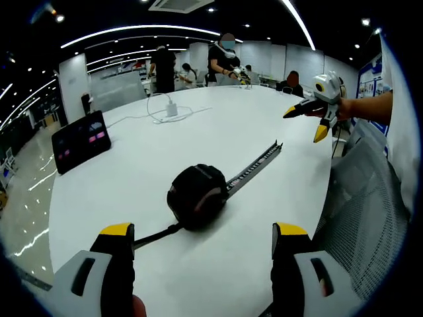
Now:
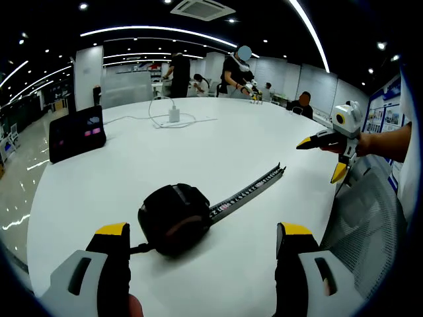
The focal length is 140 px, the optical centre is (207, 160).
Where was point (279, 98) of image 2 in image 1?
[267, 79]
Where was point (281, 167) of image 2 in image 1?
[278, 144]
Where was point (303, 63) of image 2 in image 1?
[288, 43]
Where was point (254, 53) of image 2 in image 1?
[237, 39]
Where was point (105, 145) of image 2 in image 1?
[111, 148]
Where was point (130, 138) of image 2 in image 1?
[134, 137]
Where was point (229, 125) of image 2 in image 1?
[224, 112]
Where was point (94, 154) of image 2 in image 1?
[102, 157]
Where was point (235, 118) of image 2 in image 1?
[229, 105]
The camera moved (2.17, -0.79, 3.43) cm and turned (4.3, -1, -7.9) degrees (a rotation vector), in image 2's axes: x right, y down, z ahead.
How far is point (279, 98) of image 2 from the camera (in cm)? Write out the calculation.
In image 1: (267, 79)
Lens distortion: too large to triangulate
Depth ≈ 479.6 cm
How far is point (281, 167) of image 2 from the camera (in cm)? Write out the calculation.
In image 1: (278, 144)
Lens distortion: too large to triangulate
Depth ≈ 36.3 cm
